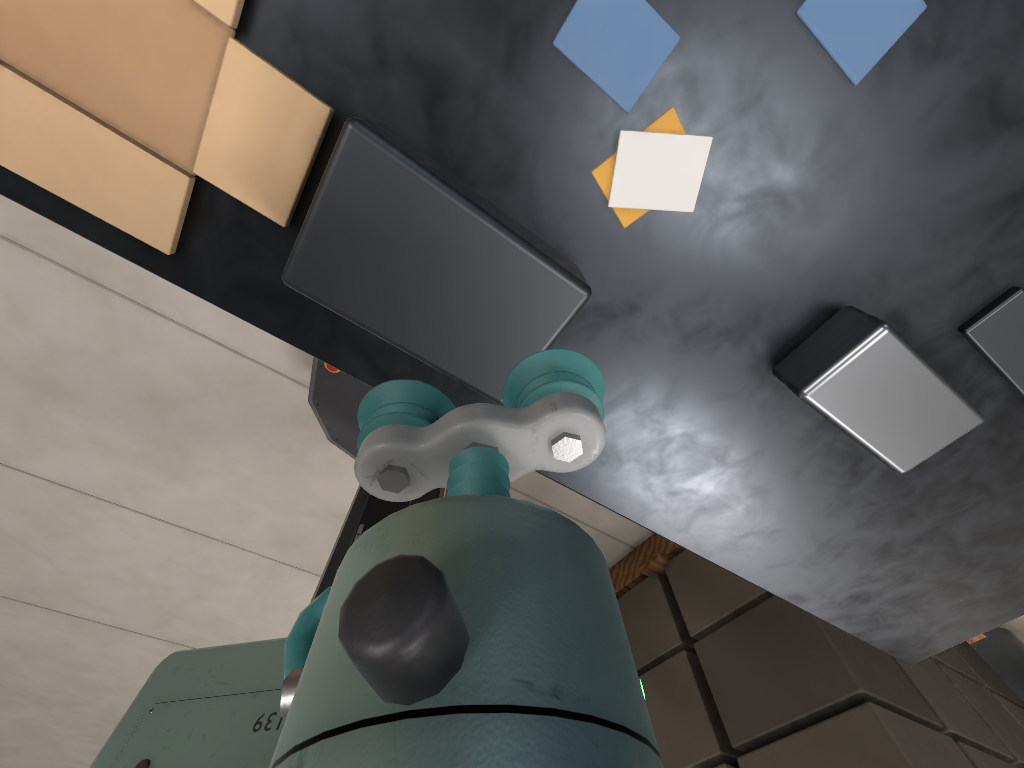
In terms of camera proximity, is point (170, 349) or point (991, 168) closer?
point (991, 168)

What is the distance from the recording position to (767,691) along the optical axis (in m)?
1.226

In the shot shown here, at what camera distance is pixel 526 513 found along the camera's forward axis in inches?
2.58

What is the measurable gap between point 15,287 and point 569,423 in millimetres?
1937

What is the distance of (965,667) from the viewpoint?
5.776ft

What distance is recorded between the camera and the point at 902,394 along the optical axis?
41.9 cm

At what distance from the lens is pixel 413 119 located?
0.341 m

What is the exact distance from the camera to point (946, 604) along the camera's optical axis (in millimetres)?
721

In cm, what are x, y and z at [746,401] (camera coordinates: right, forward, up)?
(28.2, 49.2, -2.1)

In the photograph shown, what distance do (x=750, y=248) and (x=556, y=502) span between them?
1.514 m

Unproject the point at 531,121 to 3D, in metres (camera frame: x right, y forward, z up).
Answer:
(0.016, 0.343, 0.220)

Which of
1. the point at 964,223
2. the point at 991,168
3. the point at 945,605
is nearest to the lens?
the point at 991,168

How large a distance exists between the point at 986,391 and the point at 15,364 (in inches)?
95.24

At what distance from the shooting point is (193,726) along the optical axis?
17.40 inches

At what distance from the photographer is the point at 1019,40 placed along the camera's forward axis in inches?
12.69

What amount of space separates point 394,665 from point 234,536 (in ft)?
7.480

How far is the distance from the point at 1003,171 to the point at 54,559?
3.143 m

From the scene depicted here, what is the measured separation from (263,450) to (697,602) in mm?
1761

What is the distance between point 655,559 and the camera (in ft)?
5.734

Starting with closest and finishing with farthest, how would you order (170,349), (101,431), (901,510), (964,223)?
(964,223) → (901,510) → (170,349) → (101,431)

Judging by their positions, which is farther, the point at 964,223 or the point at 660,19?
the point at 964,223

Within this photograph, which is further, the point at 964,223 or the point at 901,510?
the point at 901,510

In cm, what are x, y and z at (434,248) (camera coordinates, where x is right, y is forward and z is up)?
(-6.0, 31.7, 10.5)
